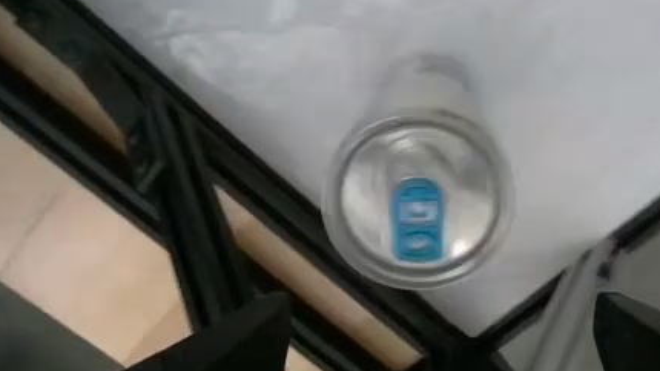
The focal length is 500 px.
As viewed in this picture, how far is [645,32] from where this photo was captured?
0.228 m

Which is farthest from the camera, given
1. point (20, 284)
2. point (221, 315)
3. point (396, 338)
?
point (20, 284)

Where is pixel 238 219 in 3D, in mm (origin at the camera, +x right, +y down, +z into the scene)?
(-53, 21, 303)

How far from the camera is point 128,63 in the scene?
0.265 metres

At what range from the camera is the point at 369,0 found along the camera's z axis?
248 mm

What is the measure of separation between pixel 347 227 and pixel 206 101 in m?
0.151

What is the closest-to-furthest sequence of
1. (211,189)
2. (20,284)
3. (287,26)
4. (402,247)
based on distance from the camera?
1. (402,247)
2. (211,189)
3. (287,26)
4. (20,284)

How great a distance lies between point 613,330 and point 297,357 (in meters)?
0.254

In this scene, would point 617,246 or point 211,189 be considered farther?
point 617,246

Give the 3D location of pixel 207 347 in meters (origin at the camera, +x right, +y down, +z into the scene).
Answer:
(-0.019, 0.025, 0.078)

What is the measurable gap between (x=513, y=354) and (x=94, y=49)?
0.287 meters

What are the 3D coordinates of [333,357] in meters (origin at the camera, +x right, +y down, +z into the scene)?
(0.003, 0.108, 0.306)

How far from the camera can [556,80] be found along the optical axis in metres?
0.244

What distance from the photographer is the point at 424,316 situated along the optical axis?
0.300m

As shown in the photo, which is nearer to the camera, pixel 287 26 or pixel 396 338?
pixel 287 26

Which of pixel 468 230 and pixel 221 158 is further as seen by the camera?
pixel 221 158

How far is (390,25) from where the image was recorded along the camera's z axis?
0.251 m

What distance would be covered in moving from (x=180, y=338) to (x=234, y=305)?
165mm

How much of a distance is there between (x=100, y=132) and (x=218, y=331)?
249 mm

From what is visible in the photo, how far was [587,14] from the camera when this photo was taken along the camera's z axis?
231 millimetres

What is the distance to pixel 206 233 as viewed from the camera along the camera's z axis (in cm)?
21.8

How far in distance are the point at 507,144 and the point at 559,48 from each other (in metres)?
0.054

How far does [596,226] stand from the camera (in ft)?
0.878
